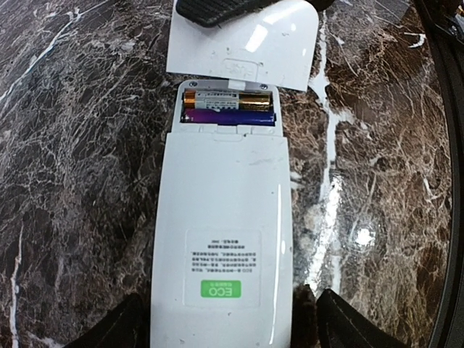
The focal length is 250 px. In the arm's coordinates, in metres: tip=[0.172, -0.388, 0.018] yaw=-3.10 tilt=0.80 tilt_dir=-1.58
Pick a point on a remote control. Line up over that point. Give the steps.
Remote control: pixel (220, 238)
Spot straight below the gripper: (231, 306)
Gap right in the image ≈ -0.005 m
Gap up in the image ≈ 0.028 m
Image right, in the arm's axes = (cos(yaw), sin(yaw)) = (cos(-3.10), sin(-3.10)) = (-0.999, -0.042)
Image up, in the arm's axes = (-sin(yaw), cos(yaw)) = (0.042, -0.999)
Move = gap right × image right + gap up × image up = -0.005 × (-0.999, -0.042) + 0.028 × (0.042, -0.999) = (0.006, -0.028) m
Goal = tip + move = (0.172, -0.388) + (0.006, -0.028) = (0.178, -0.416) m
Length of the move = √(0.006² + (-0.028)²) = 0.029 m
Already lined up (within 0.02 m)? 0.029 ≥ 0.02, so no
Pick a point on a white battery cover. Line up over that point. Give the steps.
White battery cover: pixel (243, 44)
Spot straight below the gripper: (231, 306)
Gap right in the image ≈ 0.004 m
Gap up in the image ≈ 0.090 m
Image right, in the arm's axes = (cos(yaw), sin(yaw)) = (cos(-3.10), sin(-3.10)) = (-0.999, -0.042)
Image up, in the arm's axes = (-sin(yaw), cos(yaw)) = (0.042, -0.999)
Move = gap right × image right + gap up × image up = 0.004 × (-0.999, -0.042) + 0.090 × (0.042, -0.999) = (0.000, -0.090) m
Goal = tip + move = (0.172, -0.388) + (0.000, -0.090) = (0.172, -0.478) m
Length of the move = √(0.000² + (-0.090)²) = 0.090 m
Already lined up (within 0.02 m)? 0.090 ≥ 0.02, so no
